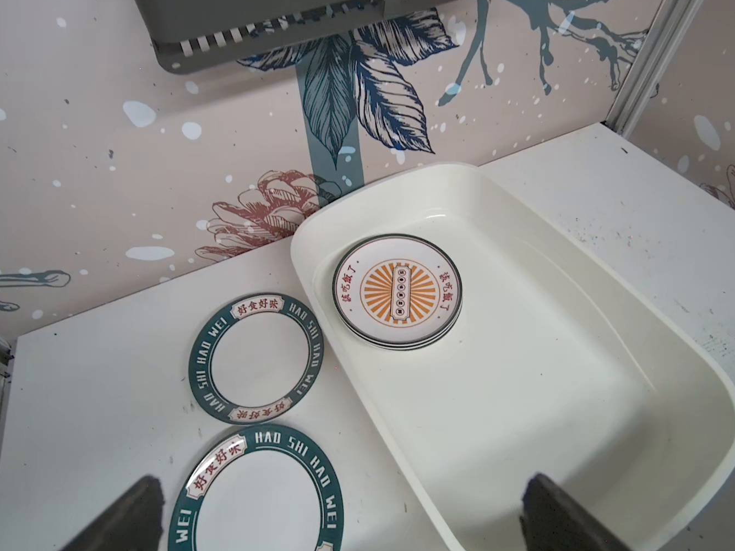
Question: depth of the lettered plate at (257, 521)
Answer: Close to 0.382 metres.

Question: Range to pixel (495, 505)?
Answer: I'd estimate 0.393 metres.

Question: depth from camera for pixel (254, 274)
Answer: Close to 0.583 metres.

Question: Depth of pixel (475, 143) from the viewer?
Answer: It's about 0.715 metres away.

Question: Can you see whether pixel (461, 485) or pixel (610, 224) is farther from the camera?
Answer: Pixel (610, 224), it's more distant.

Question: Which sits closer to the camera, pixel (313, 548) or pixel (442, 81), in this frame?
Answer: Should be pixel (313, 548).

Question: What is the distance between the lettered plate at (257, 521) and pixel (254, 274), measured point to point?
Answer: ~0.324 metres

Question: If I drew a straight line from pixel (495, 505) to pixel (475, 143), how long would it be?
Answer: Estimated: 0.559 metres.

